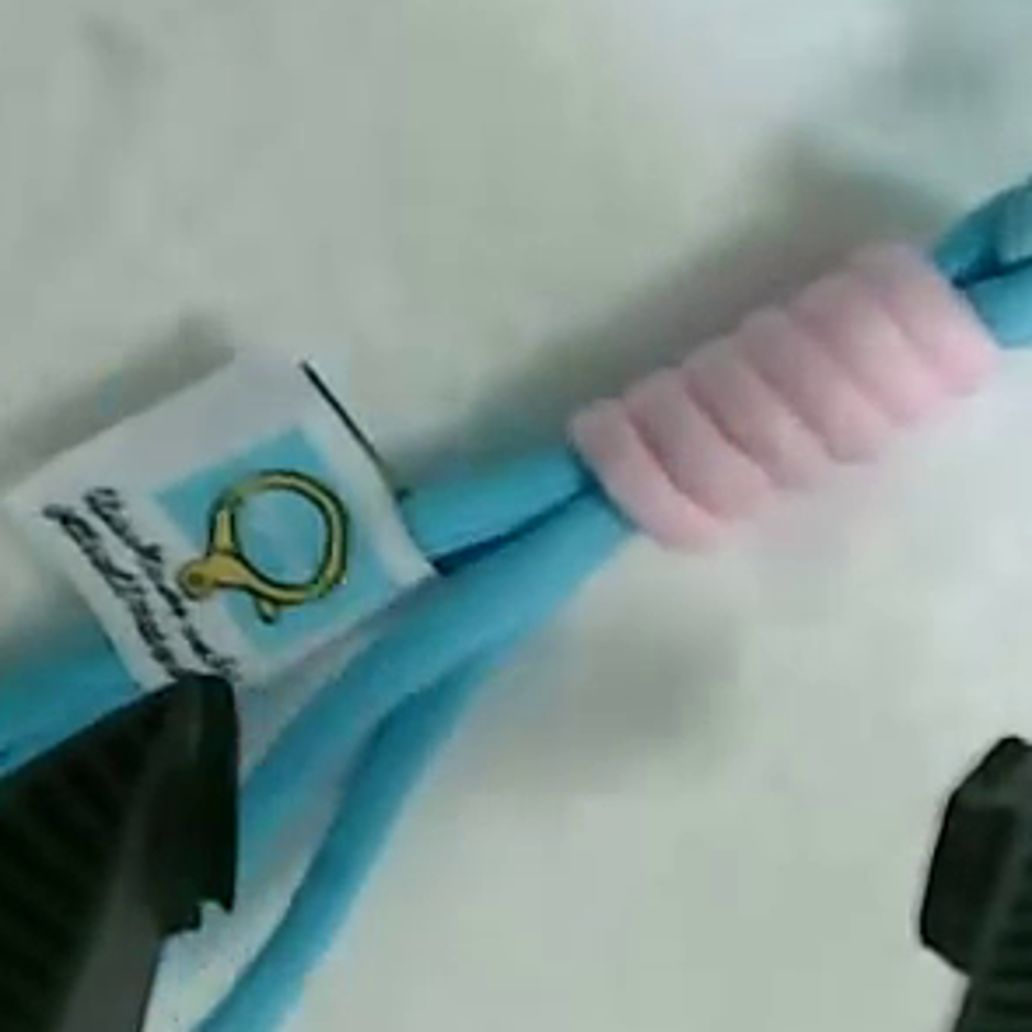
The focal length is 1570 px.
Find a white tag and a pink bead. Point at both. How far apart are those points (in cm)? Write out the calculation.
White tag: pixel (222, 529), depth ~ 15.4 cm
Pink bead: pixel (781, 393), depth ~ 14.1 cm
Difference across the image ~ 5.2 cm
Depth difference = 15.4 - 14.1 = 1.3 cm
Distance = sqrt(difference across the image**2 + depth difference**2) = sqrt(5.2**2 + 1.3**2) = 5.4 cm
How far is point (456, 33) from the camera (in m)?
0.137
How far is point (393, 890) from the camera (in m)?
0.163
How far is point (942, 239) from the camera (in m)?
0.139
